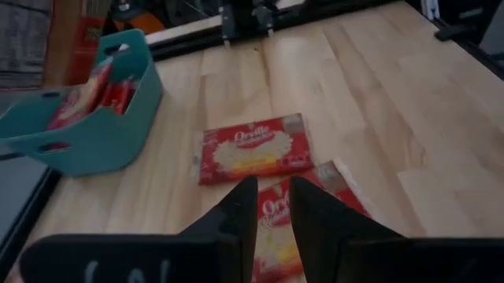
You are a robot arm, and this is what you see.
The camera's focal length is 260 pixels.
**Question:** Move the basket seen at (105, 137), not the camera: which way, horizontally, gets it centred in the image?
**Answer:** Right

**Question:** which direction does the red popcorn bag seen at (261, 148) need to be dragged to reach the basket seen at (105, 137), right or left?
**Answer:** Left

